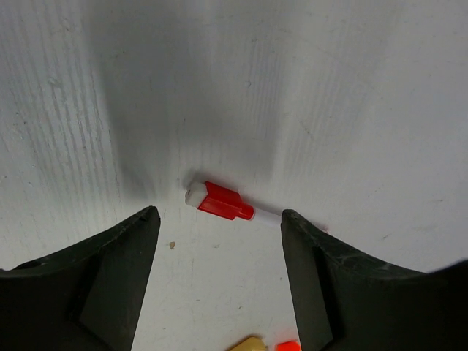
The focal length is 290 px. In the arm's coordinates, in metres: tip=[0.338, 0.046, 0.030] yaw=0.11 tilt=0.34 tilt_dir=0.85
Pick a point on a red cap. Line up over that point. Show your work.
Red cap: at (223, 202)
Going straight down, the gripper lands at: (215, 201)
Gap right in the picture: about 0.005 m
Gap up in the picture: about -0.002 m
Picture right, in the arm's axes = (cos(yaw), sin(yaw)) = (cos(0.11), sin(0.11)) = (0.994, 0.110)
Picture up, in the arm's axes = (-sin(yaw), cos(yaw)) = (-0.110, 0.994)
Move = gap right * picture right + gap up * picture up = 0.005 * (0.994, 0.110) + (-0.002) * (-0.110, 0.994) = (0.005, -0.001) m
Goal = tip + move = (0.338, 0.046) + (0.005, -0.001) = (0.343, 0.045) m
Distance to move = sqrt(0.005^2 + (-0.001)^2) = 0.005 m
Already lined up (within 0.02 m)? 0.005 < 0.02, so yes
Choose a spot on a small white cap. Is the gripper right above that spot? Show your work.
Small white cap: at (197, 191)
Going straight down, the gripper lands at: (215, 201)
Gap right in the picture: about -0.008 m
Gap up in the picture: about 0.006 m
Picture right, in the arm's axes = (cos(yaw), sin(yaw)) = (cos(0.11), sin(0.11)) = (0.994, 0.110)
Picture up, in the arm's axes = (-sin(yaw), cos(yaw)) = (-0.110, 0.994)
Move = gap right * picture right + gap up * picture up = -0.008 * (0.994, 0.110) + 0.006 * (-0.110, 0.994) = (-0.009, 0.005) m
Goal = tip + move = (0.338, 0.046) + (-0.009, 0.005) = (0.329, 0.051) m
Distance to move = sqrt((-0.009)^2 + 0.005^2) = 0.010 m
Lined up (within 0.02 m)? 0.010 < 0.02, so yes
